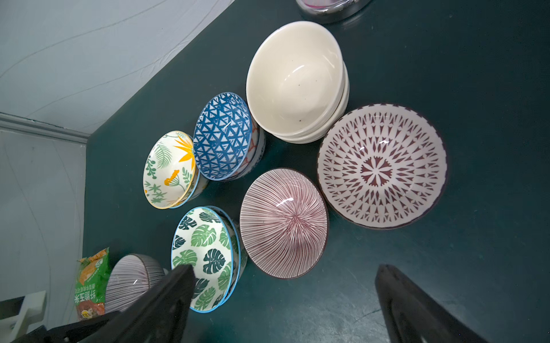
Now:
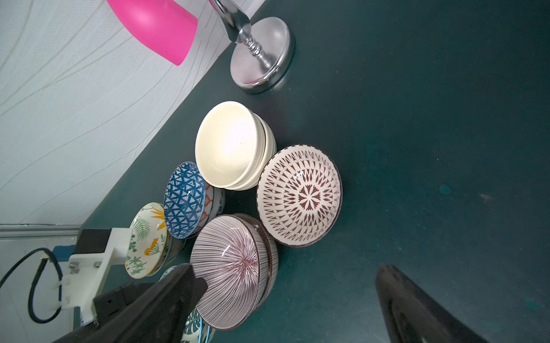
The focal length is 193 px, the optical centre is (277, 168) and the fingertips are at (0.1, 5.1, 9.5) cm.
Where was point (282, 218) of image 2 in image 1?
[339, 187]
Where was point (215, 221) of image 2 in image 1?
[275, 172]
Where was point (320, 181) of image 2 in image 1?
[397, 156]
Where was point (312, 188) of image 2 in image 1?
[382, 162]
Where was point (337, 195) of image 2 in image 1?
[430, 181]
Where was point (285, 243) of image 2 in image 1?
[346, 218]
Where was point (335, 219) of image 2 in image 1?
[428, 210]
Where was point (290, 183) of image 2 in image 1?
[355, 148]
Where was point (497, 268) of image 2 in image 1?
out of view
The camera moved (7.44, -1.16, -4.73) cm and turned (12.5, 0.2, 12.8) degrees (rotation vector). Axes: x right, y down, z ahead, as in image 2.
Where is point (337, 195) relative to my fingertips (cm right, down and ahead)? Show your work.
Match in image 1: (430, 181)
Lens distortion: small
Without the rotation = (430, 181) rotated by (-12.5, -0.2, -12.8) degrees = (436, 189)
Shift in x = 436 - 337 = 99 px
Pixels from centre = 436 - 277 = 159 px
Depth = (focal length * move right - pixels from centre * move ahead) / shift = (193 * 7.44 - 159 * (-4.73)) / 99 = (1435.92 - (-752.07)) / 99 = 2187.99 / 99 = 22.1 cm
Right of the camera ≈ 6.9 cm
Down from the camera ≈ 2.9 cm
Offset = (right, down, depth) - fingertips = (6.9, 2.9, 22.1) - (0.1, 5.1, 9.5) = (6.8, -2.2, 12.6) cm
Between the fingers? no
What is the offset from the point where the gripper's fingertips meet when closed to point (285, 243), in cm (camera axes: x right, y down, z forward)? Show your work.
Match in image 1: (346, 218)
Lens distortion: small
Without the rotation = (346, 218) rotated by (-12.5, -0.2, -12.8) degrees = (365, 247)
Shift in x = 365 - 285 = 80 px
Pixels from centre = 365 - 277 = 88 px
Depth = (focal length * move right - pixels from centre * move ahead) / shift = (193 * 7.44 - 88 * (-4.73)) / 80 = (1435.92 - (-416.24)) / 80 = 1852.16 / 80 = 23.2 cm
Right of the camera ≈ 1.0 cm
Down from the camera ≈ 8.4 cm
Offset = (right, down, depth) - fingertips = (1.0, 8.4, 23.2) - (0.1, 5.1, 9.5) = (0.9, 3.3, 13.7) cm
Between the fingers? no
